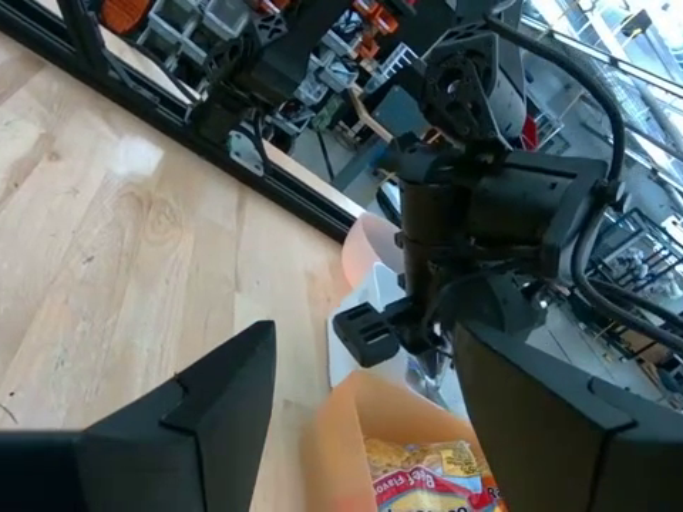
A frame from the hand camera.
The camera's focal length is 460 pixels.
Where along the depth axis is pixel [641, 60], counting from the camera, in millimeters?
I'd estimate 4555 millimeters.

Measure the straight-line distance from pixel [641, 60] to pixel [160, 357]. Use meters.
Looks like 5.576 meters.

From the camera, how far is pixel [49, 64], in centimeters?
About 46.0 centimeters from the camera.

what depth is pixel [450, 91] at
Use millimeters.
It's roughly 311 millimeters from the lens.

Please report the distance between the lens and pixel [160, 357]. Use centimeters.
31.2 centimeters.

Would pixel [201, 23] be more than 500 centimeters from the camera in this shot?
No.

